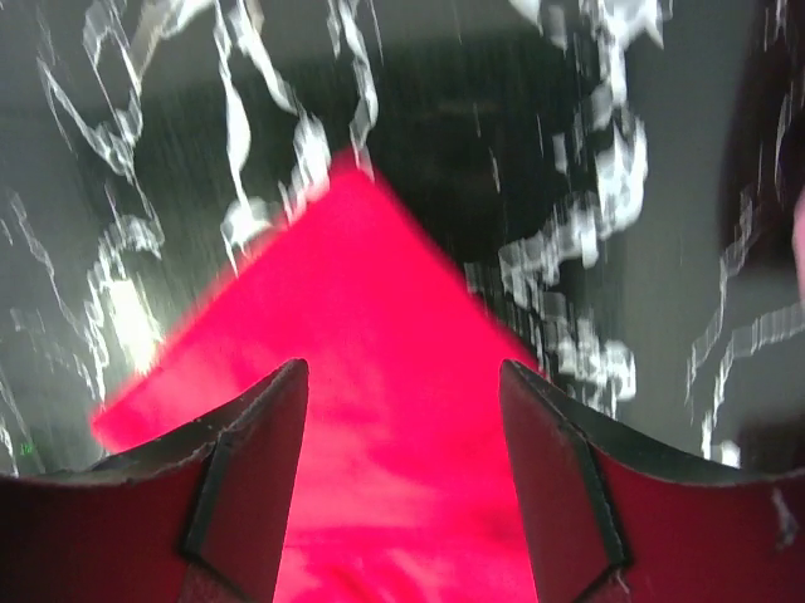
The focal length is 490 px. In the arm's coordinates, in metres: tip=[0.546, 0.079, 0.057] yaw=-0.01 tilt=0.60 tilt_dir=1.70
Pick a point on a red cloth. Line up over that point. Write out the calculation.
Red cloth: pixel (406, 515)
Where the gripper would land: (412, 328)
Error right in the image ≈ -0.003 m
Error up in the image ≈ -0.087 m
Image right, in the arm's axes = (cos(yaw), sin(yaw)) = (cos(-0.01), sin(-0.01)) = (1.000, -0.010)
Image up, in the arm's axes = (-sin(yaw), cos(yaw)) = (0.010, 1.000)
Move = error right · image right + error up · image up = -0.003 · (1.000, -0.010) + (-0.087) · (0.010, 1.000) = (-0.004, -0.087) m
New position = tip + move = (0.546, 0.079) + (-0.004, -0.087) = (0.542, -0.008) m
Distance to move = √((-0.004)² + (-0.087)²) = 0.087 m
Lined up before the move (within 0.02 m)? 0.087 ≥ 0.02, so no
